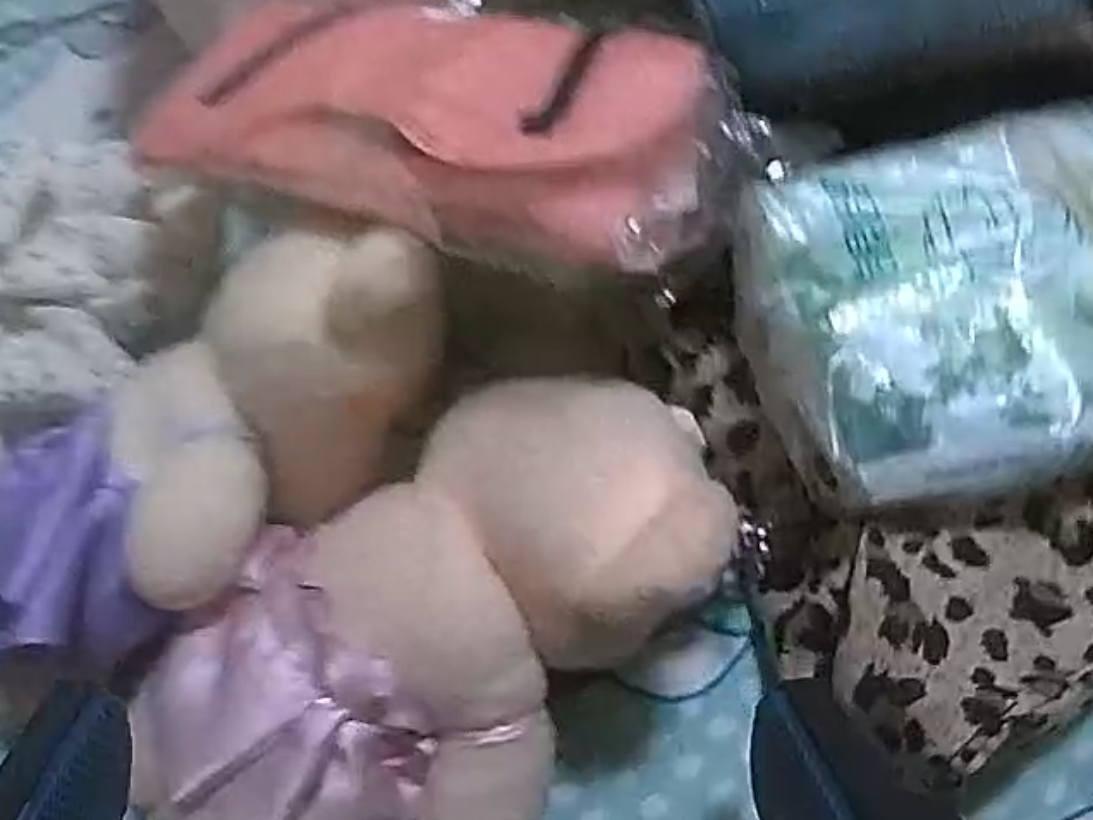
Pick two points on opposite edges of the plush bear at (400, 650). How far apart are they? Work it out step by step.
True size ≈ 4.9 cm
Opposite edges: (252, 547), (552, 757)
Size in pixels = √((552 - 252)² + (757 - 547)²) = 366 px
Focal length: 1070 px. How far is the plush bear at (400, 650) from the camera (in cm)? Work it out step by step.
Distance = focal length × true size / size in pixels = 1070 × 4.9 / 366 = 14.3 cm
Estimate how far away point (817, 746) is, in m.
0.10
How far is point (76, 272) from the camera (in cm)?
18.9
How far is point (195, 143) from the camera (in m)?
0.16
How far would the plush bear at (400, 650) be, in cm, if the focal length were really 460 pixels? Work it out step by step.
Distance = focal length × true size / size in pixels = 460 × 4.9 / 366 = 6.2 cm
